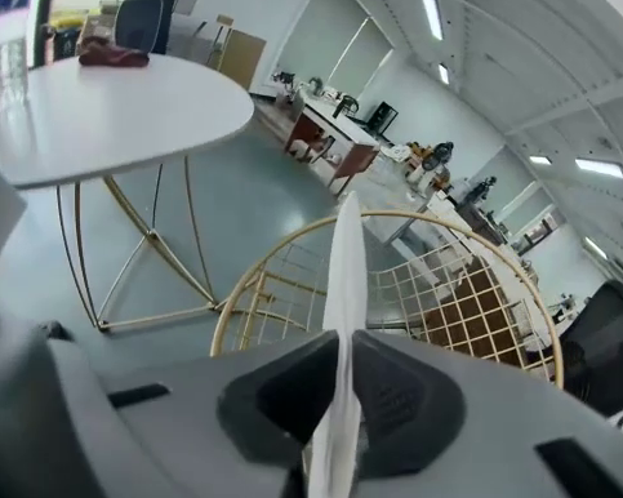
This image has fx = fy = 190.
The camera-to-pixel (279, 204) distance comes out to 1.28 m.
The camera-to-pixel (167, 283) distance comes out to 0.69 m.
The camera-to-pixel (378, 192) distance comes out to 2.77 m.
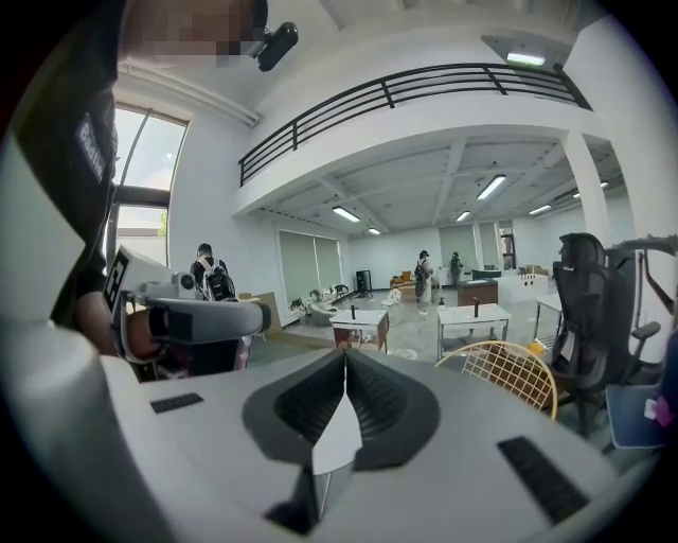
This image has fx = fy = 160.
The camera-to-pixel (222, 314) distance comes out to 0.09 m.
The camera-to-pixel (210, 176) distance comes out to 2.33 m.
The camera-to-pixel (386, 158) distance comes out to 2.08 m.
